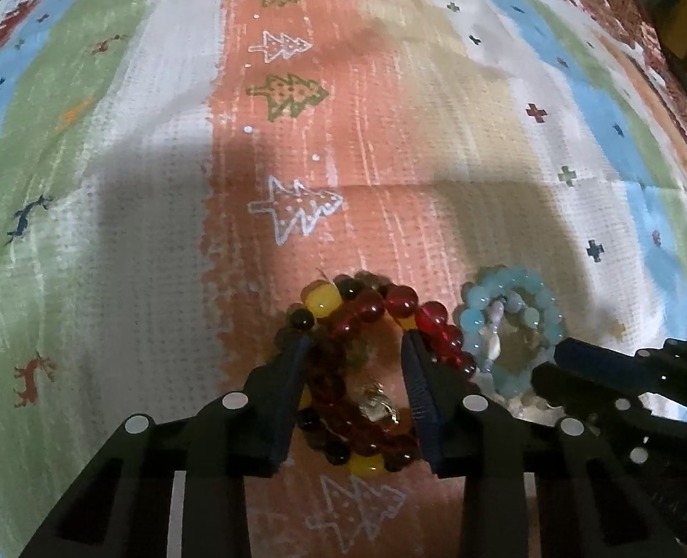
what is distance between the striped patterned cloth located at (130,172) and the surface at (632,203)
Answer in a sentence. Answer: A string stretched from the striped patterned cloth located at (130,172) to the surface at (632,203) would measure 0.367 meters.
